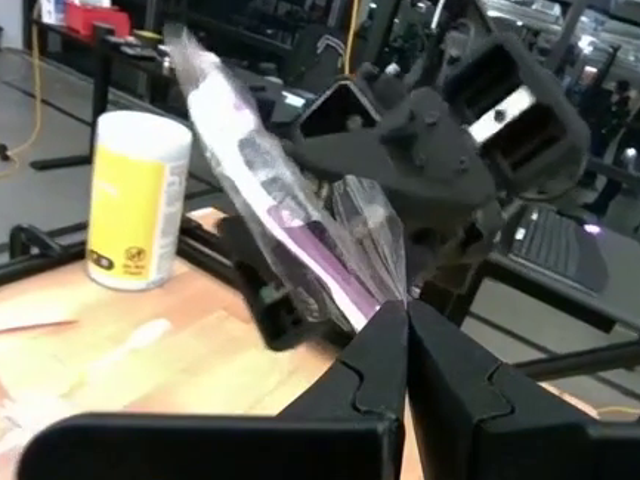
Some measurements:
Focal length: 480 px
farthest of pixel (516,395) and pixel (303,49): pixel (303,49)
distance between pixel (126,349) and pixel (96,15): 2395 mm
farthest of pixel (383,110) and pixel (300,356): pixel (300,356)
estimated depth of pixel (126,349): 563 mm
